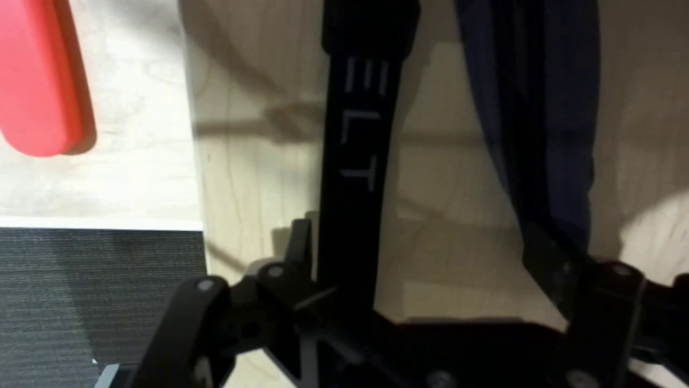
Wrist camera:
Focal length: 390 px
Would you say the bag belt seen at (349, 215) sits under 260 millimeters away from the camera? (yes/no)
Yes

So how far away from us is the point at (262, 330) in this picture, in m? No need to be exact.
Roughly 0.12 meters

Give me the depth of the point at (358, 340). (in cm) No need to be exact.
Roughly 8 centimeters

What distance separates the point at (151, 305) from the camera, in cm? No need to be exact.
Roughly 111 centimeters

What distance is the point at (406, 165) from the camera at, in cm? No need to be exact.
Roughly 17 centimeters

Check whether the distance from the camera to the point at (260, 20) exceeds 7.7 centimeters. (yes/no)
Yes

